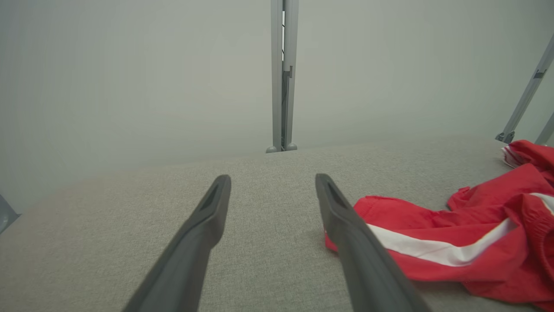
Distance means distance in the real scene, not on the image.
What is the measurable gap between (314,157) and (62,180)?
2.765 ft

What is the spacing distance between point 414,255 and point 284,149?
0.625 meters

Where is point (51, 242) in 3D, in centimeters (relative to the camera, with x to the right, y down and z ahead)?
(-29.3, 10.1, 26.1)

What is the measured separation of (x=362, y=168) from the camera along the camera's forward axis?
39.0 cm

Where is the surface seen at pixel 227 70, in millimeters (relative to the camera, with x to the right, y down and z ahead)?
(-141, -274, 613)

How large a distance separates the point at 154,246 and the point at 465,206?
0.384 m

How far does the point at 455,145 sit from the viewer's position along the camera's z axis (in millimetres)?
490

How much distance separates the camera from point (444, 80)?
0.743 meters

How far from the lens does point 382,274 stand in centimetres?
5.9

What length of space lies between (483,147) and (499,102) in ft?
1.939

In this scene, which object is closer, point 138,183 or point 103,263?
point 103,263

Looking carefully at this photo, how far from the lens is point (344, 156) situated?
439 millimetres

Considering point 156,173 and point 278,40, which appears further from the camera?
point 278,40

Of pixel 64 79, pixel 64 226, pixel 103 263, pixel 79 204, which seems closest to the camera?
pixel 103 263

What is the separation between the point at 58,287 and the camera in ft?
0.679

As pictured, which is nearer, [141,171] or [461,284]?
[461,284]

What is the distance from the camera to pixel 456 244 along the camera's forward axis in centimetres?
20.7

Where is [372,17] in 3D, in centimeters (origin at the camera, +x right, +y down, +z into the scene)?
(28.3, -43.2, 60.9)

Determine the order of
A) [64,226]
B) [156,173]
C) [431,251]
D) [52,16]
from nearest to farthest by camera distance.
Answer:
[431,251] < [64,226] < [156,173] < [52,16]

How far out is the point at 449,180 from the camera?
35.0 cm

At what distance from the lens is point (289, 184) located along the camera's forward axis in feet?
1.143

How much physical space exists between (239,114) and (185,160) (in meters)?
0.249

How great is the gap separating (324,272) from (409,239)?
3.54 inches
